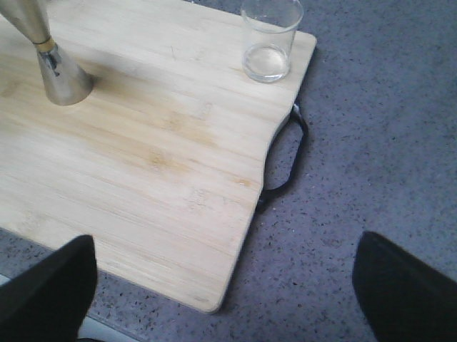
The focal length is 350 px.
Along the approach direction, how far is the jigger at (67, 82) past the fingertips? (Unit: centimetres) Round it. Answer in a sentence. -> The along-axis distance from the fingertips to the jigger at (67, 82) works out to 20 centimetres.
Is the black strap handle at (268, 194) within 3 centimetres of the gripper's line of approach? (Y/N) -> N
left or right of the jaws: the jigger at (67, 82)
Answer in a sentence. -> To reach the jigger at (67, 82), the hand has to go left.
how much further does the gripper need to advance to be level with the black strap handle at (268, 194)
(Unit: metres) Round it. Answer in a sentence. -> Along where the gripper points, the separation between its tips and the black strap handle at (268, 194) is 0.15 metres.
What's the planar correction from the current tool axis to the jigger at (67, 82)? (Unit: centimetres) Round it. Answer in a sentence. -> The alignment correction needed for the jigger at (67, 82) in the tool frame is 13 centimetres left and 3 centimetres up.
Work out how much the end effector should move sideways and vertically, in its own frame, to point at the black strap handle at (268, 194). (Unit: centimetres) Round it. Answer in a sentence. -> To line the gripper up with the black strap handle at (268, 194) in its own frame, it should move 3 centimetres right and 5 centimetres down.
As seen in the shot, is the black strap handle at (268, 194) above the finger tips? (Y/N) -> Y.
